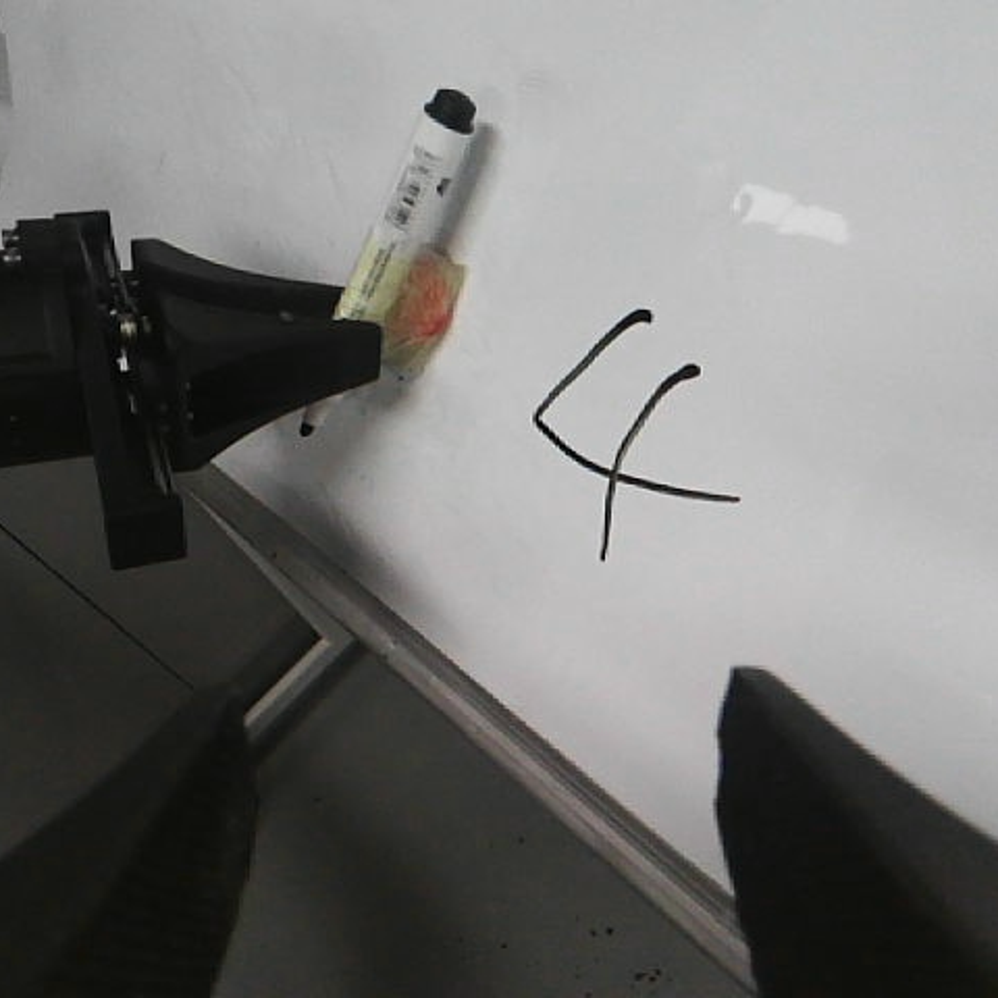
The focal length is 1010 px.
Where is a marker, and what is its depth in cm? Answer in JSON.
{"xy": [414, 217], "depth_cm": 31.2}
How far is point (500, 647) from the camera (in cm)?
34.5
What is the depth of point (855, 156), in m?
0.228
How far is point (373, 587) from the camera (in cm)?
39.8
